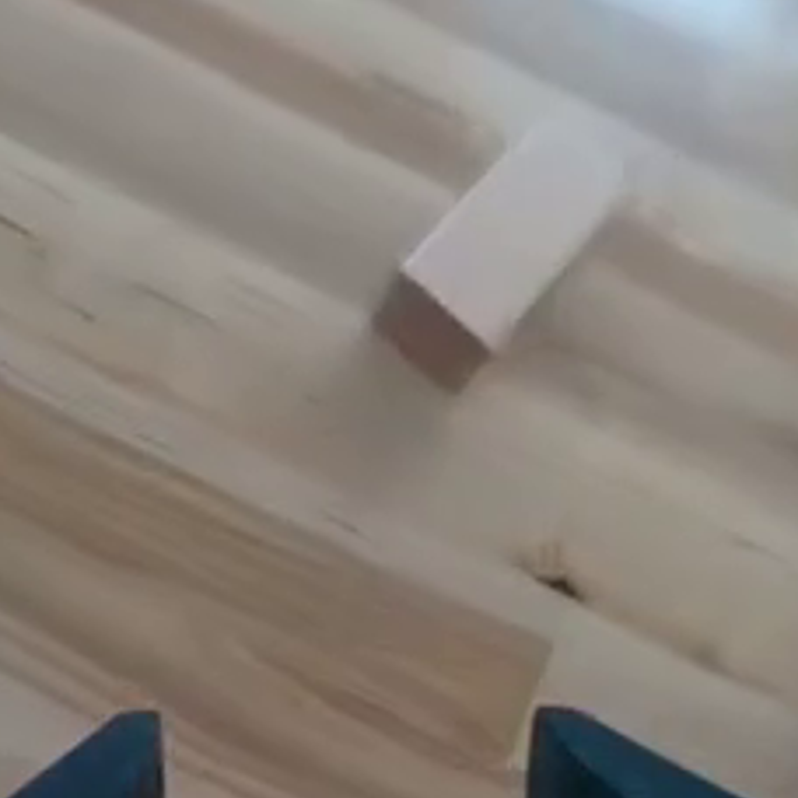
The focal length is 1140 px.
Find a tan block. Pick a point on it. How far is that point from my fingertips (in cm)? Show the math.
Where the fingertips would meet: at (364, 758), depth ~ 10.9 cm
Tan block: at (512, 250), depth ~ 26.8 cm
Forward = object depth - fingertip depth = 26.8 - 10.9 = 15.9 cm
Right of the fingertips ~ 5.0 cm
Down from the fingertips ~ -9.3 cm
Straight-line distance = sqrt(forward**2 + right**2 + down**2) = sqrt(15.9**2 + 5.0**2 + (-9.3)**2) = 19.1 cm
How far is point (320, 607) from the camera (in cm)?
27.3
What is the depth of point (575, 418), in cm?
29.6
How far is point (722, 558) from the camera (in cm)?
29.4
